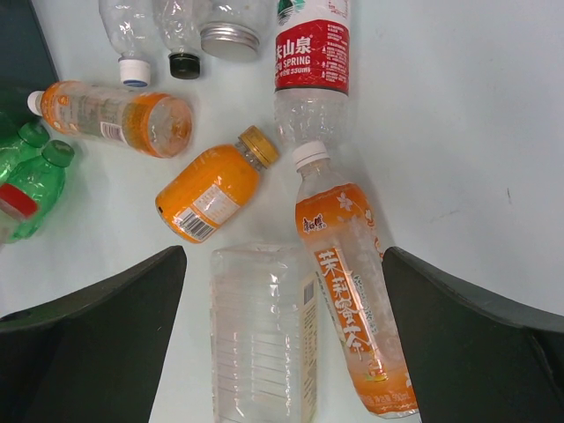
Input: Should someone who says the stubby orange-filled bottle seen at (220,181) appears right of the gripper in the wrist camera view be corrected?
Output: yes
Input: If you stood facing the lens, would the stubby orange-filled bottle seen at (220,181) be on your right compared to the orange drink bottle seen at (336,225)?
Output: yes
